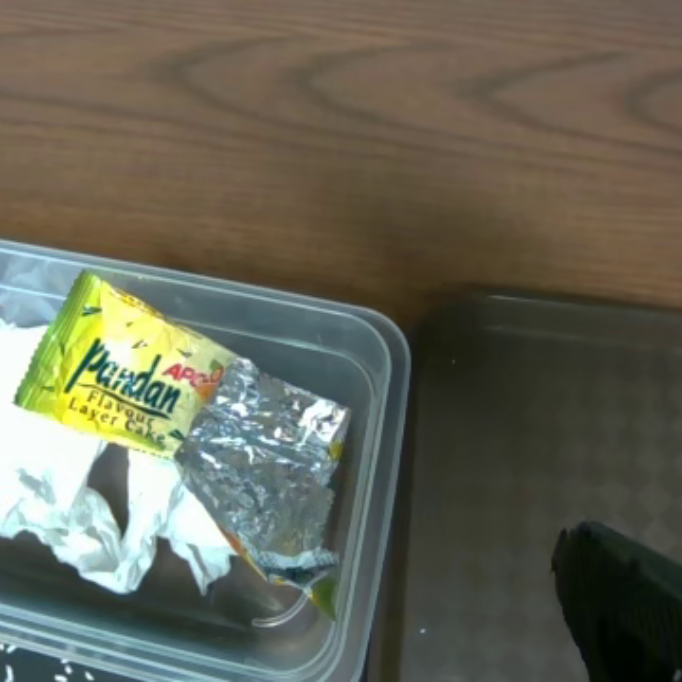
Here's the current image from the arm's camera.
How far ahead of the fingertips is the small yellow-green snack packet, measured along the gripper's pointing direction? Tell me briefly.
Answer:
The approach-axis offset between the TCP and the small yellow-green snack packet is 14.0 cm.
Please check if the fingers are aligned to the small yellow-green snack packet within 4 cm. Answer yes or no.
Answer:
no
